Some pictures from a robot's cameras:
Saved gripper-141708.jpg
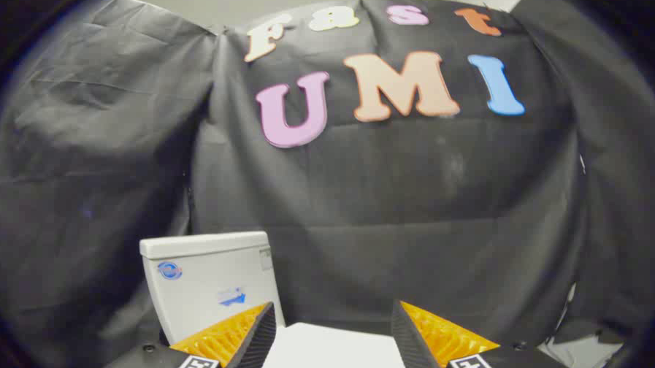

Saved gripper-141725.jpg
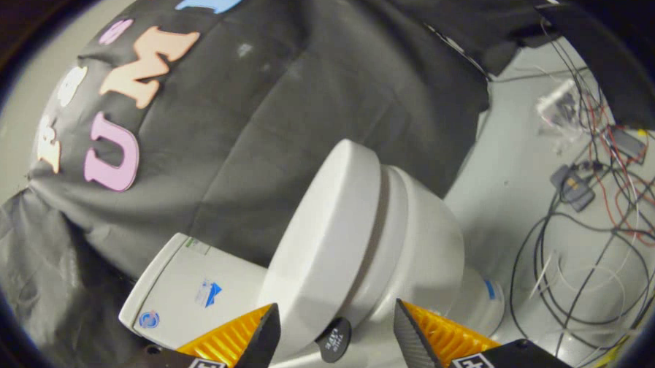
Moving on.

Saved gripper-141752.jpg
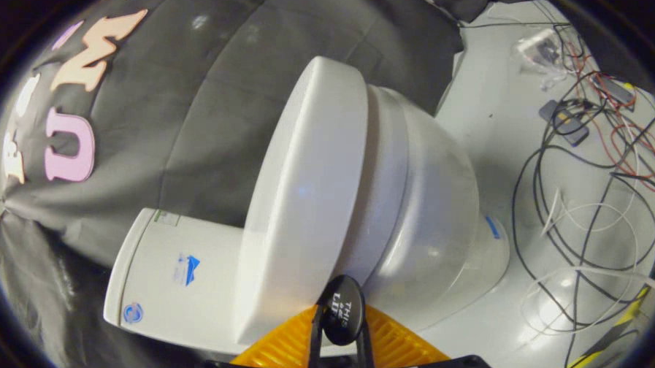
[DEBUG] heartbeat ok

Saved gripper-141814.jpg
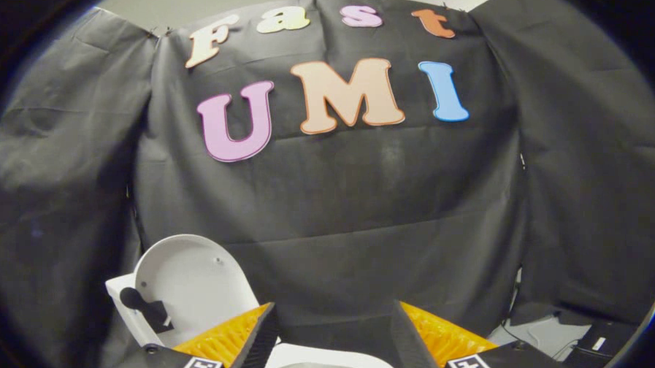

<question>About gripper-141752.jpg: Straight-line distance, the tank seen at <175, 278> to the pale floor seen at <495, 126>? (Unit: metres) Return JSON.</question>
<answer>{"estimate_m": 0.806}</answer>
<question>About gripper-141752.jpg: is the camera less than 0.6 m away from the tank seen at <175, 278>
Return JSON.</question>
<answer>{"estimate": true}</answer>
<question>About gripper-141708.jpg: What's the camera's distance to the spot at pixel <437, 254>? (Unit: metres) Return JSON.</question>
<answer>{"estimate_m": 0.661}</answer>
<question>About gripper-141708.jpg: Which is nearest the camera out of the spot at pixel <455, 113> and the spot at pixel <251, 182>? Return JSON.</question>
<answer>{"estimate": "spot at pixel <455, 113>"}</answer>
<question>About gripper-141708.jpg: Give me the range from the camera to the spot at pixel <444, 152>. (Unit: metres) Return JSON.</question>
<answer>{"estimate_m": 0.700}</answer>
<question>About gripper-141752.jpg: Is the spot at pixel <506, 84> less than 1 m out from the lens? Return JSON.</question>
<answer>{"estimate": true}</answer>
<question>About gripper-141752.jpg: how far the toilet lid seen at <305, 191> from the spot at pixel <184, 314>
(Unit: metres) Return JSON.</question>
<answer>{"estimate_m": 0.406}</answer>
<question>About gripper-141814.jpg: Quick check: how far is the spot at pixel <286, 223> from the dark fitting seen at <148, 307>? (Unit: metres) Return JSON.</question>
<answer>{"estimate_m": 0.528}</answer>
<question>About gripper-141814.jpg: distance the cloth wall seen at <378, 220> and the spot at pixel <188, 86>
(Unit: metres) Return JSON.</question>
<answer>{"estimate_m": 0.987}</answer>
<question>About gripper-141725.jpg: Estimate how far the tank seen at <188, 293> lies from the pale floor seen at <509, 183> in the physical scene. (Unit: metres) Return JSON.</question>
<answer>{"estimate_m": 0.841}</answer>
